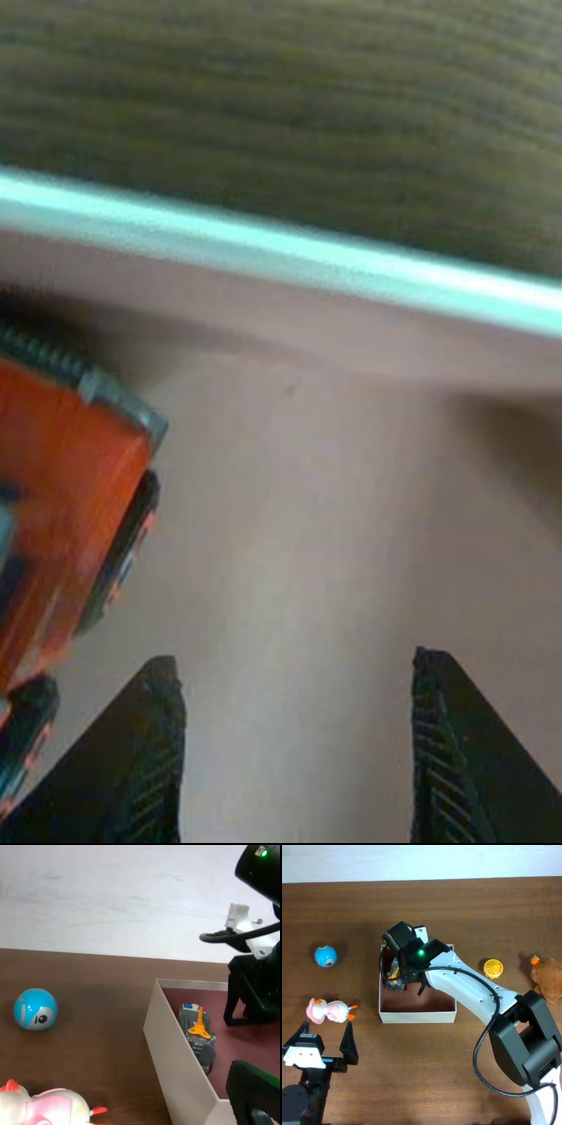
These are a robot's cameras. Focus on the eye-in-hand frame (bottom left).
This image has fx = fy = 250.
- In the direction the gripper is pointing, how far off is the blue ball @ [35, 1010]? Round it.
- 0.21 m
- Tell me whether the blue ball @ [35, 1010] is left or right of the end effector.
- Left
